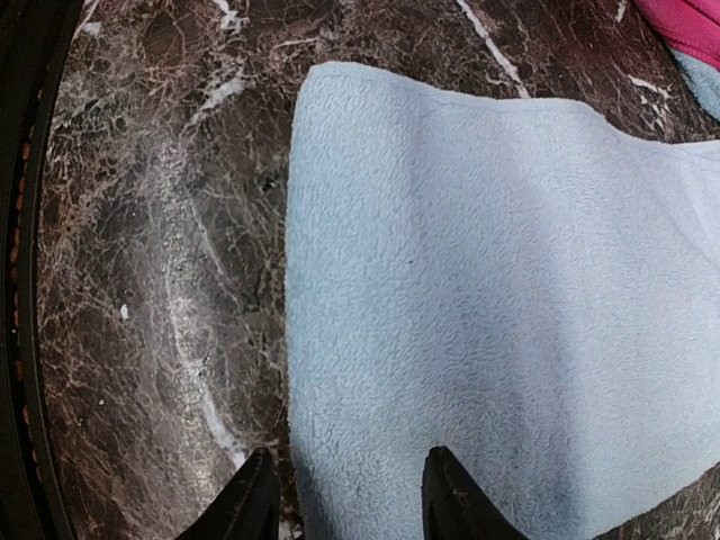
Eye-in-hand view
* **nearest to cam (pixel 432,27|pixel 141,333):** pixel 141,333
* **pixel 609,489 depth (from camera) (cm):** 10.2
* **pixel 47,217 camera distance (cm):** 11.9
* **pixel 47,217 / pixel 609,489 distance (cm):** 23.6
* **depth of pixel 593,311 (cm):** 11.7
